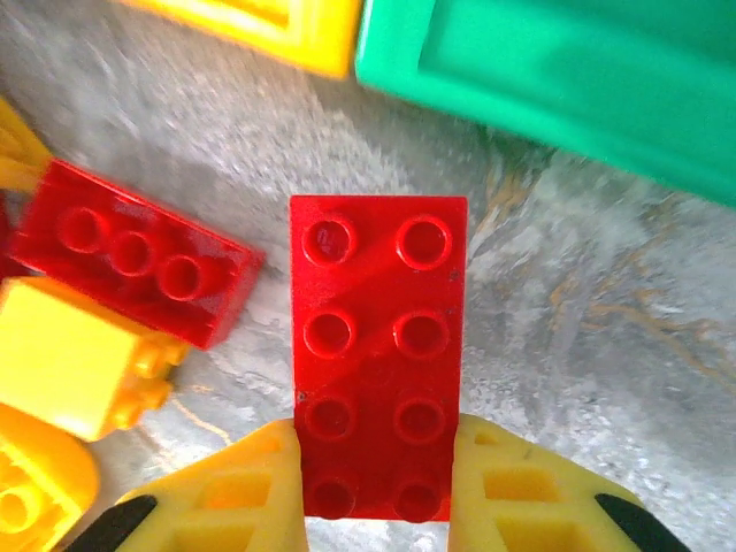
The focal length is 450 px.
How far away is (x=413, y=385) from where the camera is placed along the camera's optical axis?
0.082 m

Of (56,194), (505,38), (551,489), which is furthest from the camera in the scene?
(56,194)

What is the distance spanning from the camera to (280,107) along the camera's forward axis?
0.146m

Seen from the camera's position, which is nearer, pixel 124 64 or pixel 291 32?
pixel 291 32

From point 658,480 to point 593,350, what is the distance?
48 mm

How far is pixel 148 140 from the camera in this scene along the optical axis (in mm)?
148

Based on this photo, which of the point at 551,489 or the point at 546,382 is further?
the point at 546,382

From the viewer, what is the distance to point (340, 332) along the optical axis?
0.268 ft

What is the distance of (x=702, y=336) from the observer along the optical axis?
0.469 ft

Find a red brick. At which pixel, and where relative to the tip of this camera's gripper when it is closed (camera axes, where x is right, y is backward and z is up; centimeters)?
[378, 346], offset (0.1, 1.2, 2.3)

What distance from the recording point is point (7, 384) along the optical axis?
12.0 centimetres

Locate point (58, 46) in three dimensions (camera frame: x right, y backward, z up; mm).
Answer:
(-103, -148, 76)

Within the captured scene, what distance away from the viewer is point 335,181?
146 mm

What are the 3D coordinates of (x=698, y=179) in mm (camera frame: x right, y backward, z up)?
(82, -111, 24)

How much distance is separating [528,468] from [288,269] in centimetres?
9.9

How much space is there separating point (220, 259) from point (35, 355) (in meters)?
0.054

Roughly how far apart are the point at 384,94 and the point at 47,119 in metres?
0.113

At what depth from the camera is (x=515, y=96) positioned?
0.108 meters
